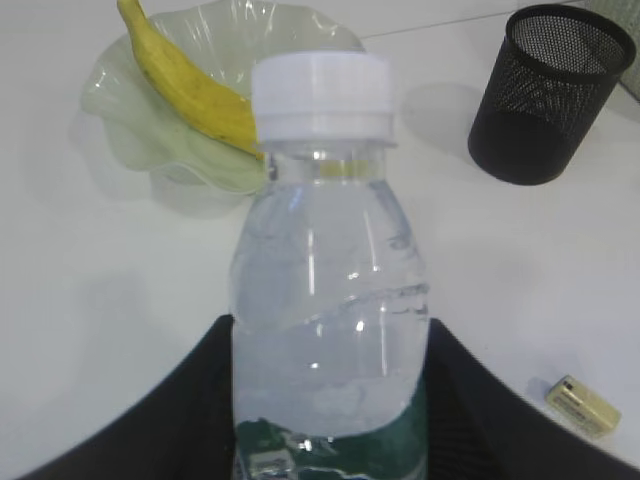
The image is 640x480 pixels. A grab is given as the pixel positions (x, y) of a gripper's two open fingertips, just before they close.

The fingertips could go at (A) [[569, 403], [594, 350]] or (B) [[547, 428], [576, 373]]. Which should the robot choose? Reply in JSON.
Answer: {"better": "B", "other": "finger_hits_object"}

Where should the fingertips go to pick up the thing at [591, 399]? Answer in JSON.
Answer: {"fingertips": [[524, 372], [631, 449]]}

